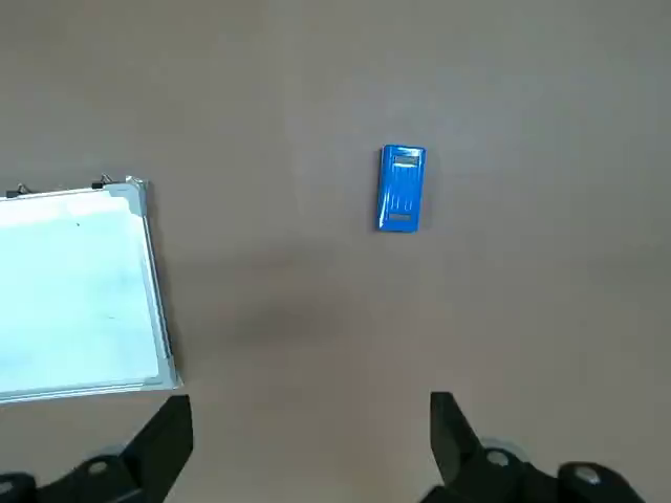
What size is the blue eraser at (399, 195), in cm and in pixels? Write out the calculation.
Real span ≈ 10.7 cm
Opposite edges: (397, 231), (404, 146)
Span in the image = √((404 - 397)² + (231 - 146)²) = 85 px
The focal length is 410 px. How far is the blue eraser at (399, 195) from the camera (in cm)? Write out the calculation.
Distance = focal length × real span / span in the image = 410 × 10.7 / 85 = 51.6 cm
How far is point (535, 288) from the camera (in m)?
0.567
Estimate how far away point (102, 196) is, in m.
0.541
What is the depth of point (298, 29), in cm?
51.9
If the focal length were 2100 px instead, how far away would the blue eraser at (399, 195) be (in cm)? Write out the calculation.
Distance = focal length × real span / span in the image = 2100 × 10.7 / 85 = 264.4 cm
